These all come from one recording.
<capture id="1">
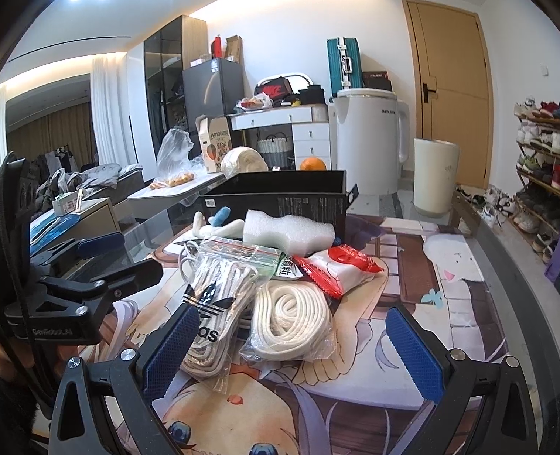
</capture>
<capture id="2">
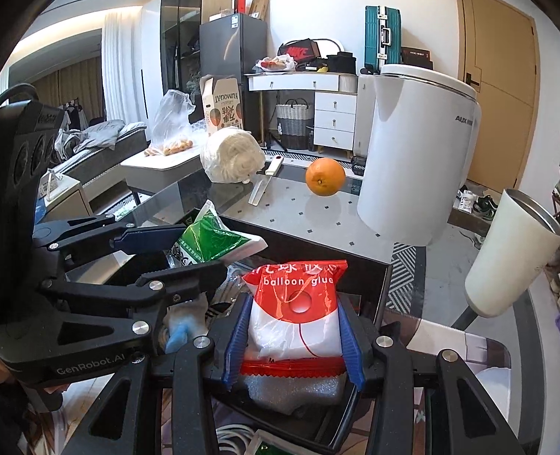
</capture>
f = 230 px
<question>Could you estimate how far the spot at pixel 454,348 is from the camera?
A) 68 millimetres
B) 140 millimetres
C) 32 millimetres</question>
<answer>B</answer>
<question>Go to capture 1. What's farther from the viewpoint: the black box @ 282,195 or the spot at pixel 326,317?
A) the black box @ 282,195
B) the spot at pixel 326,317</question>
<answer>A</answer>
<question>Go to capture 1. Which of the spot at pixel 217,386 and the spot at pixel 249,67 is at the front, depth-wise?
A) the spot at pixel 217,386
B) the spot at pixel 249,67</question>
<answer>A</answer>
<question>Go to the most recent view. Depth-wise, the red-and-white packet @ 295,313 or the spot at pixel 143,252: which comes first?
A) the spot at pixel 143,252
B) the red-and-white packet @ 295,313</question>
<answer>B</answer>
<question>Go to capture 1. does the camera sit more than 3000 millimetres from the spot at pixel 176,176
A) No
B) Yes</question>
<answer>A</answer>
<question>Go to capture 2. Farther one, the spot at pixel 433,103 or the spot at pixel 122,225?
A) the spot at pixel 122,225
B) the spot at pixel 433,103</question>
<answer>B</answer>
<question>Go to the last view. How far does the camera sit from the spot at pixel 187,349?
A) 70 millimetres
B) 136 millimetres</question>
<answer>A</answer>
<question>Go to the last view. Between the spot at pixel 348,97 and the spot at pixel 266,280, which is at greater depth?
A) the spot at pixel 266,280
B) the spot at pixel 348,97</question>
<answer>B</answer>
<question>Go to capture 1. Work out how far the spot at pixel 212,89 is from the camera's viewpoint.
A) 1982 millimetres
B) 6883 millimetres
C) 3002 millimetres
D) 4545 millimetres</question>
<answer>A</answer>
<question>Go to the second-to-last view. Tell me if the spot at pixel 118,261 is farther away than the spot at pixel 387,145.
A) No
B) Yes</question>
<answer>A</answer>
